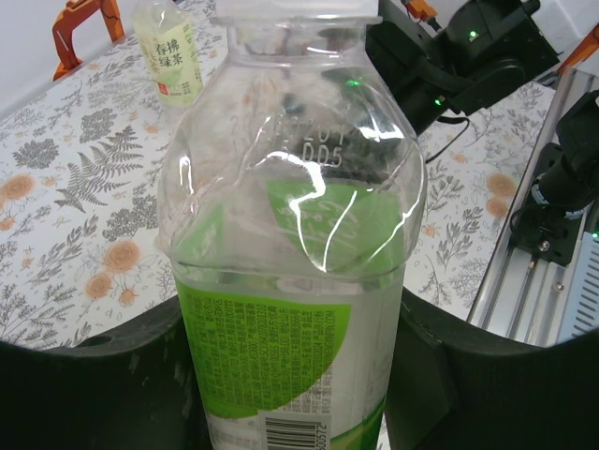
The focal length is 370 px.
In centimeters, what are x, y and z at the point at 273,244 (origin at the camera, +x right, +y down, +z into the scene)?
(-0.4, 0.3, 6.8)

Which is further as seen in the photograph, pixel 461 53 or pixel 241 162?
pixel 461 53

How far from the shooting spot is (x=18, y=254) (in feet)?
1.439

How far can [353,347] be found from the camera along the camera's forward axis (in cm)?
7.5

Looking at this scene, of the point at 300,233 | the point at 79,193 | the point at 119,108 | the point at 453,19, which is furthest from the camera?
the point at 119,108

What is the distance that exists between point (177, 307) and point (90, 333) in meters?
0.367

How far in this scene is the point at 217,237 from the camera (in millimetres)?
70

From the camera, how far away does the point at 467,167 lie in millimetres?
522

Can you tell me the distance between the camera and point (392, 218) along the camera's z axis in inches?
2.83

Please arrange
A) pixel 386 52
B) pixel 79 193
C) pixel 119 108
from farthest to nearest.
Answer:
pixel 119 108
pixel 79 193
pixel 386 52

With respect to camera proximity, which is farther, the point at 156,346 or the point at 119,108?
the point at 119,108

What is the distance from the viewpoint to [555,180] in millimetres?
447

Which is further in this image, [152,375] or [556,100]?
[556,100]

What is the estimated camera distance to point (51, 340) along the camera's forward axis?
15.25 inches

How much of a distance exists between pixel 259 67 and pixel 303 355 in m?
0.059

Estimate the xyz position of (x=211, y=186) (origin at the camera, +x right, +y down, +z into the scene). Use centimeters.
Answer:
(-1.7, -0.8, 7.2)

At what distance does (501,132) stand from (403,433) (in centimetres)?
58.2

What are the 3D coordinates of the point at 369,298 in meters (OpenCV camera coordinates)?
(0.015, 0.014, 0.073)

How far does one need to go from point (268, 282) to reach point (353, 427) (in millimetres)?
43

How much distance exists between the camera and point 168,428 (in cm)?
7.8

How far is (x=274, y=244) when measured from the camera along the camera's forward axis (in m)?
0.068

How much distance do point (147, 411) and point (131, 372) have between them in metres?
0.011

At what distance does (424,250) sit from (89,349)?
0.434m
